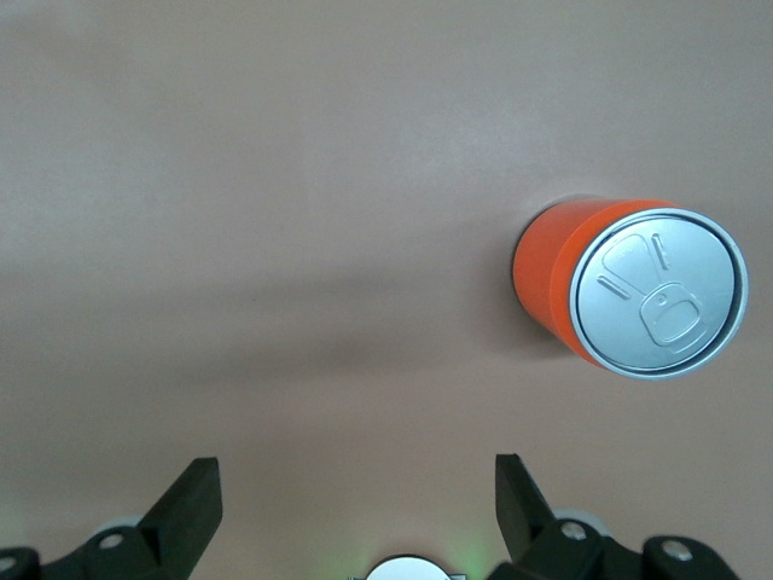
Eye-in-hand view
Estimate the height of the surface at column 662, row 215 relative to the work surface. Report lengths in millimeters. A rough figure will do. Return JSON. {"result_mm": 192}
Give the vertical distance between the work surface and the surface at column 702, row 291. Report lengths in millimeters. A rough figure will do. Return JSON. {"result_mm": 195}
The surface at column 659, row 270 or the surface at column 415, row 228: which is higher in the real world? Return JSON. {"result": "surface at column 659, row 270"}
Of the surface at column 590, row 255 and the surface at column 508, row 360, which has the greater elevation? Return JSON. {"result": "surface at column 590, row 255"}
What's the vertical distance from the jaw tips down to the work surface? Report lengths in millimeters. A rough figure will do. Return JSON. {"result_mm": 483}
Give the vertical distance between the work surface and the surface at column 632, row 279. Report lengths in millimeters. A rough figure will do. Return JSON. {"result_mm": 196}
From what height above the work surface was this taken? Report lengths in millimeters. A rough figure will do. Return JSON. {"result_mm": 632}
